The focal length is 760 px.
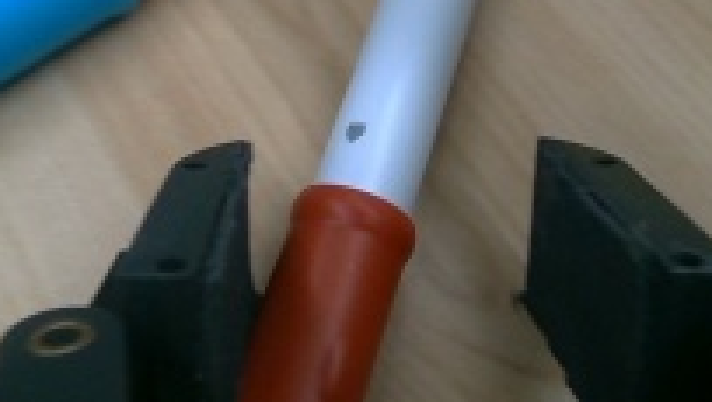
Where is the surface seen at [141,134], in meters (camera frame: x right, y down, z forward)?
(-0.034, -0.011, 0.119)

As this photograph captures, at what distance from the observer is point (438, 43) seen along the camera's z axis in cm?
11.3

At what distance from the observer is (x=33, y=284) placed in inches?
4.31

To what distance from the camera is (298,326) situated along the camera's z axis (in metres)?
0.085

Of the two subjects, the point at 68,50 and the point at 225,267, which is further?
the point at 68,50

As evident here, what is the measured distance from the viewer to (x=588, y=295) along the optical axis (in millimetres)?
79

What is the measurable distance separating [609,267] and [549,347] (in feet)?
0.104

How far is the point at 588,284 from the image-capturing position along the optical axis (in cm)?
7.9

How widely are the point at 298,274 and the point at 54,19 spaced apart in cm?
5.9

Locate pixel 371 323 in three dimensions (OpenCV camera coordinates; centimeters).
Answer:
(0.2, 1.6, 10.1)

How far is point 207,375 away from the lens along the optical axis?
2.66 inches

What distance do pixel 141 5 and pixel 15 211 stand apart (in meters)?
0.041

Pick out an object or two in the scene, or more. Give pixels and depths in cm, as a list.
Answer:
- red cap (312,337): 8.4 cm

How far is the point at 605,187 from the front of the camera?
81 millimetres

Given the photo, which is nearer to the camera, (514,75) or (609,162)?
(609,162)

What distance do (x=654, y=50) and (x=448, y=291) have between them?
5.5 centimetres

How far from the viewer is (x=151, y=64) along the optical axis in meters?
0.124

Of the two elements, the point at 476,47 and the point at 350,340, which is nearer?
the point at 350,340
